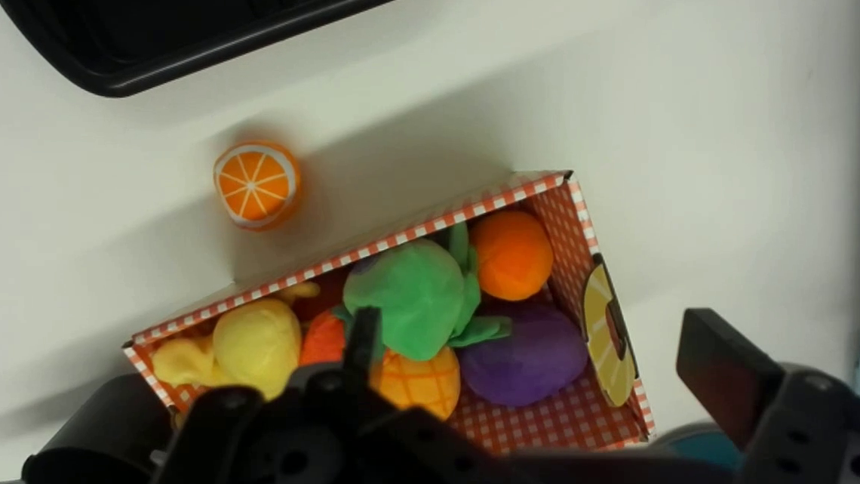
- Find the true width of the orange toy near [256, 169].
(A) 0.051 metres
(B) 0.106 metres
- A
- What's the depth of the purple toy near [517, 368] in this frame?
(A) 0.347 metres
(B) 0.615 metres
- A
- Which lies at a shorter distance from the camera: the box near [574, 420] or the rounded green plush toy near [416, 281]?
(A) the box
(B) the rounded green plush toy
- B
- How far away does the orange toy near [256, 169] sit from the point where this was shot?
(A) 0.206 metres
(B) 0.850 metres
(C) 0.530 metres
(D) 0.331 metres
- D
